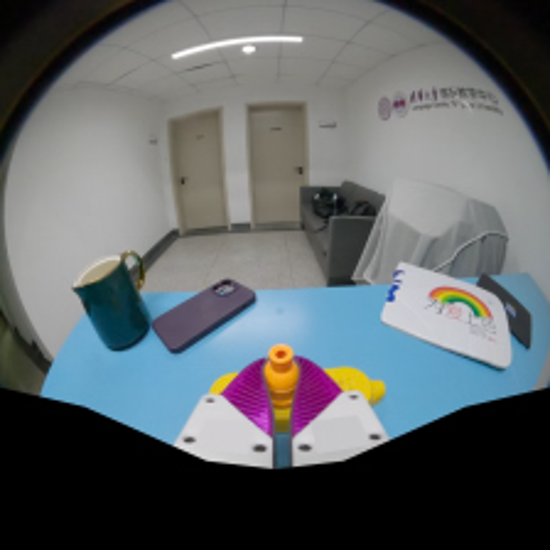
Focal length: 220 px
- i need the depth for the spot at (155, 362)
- Approximately 9.1 in.
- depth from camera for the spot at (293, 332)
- Approximately 11.1 in.
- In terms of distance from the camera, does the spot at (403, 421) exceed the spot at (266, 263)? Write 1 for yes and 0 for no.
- 0
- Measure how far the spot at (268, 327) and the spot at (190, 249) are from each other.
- Approximately 117.2 in.
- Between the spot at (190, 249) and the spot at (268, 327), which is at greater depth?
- The spot at (190, 249).
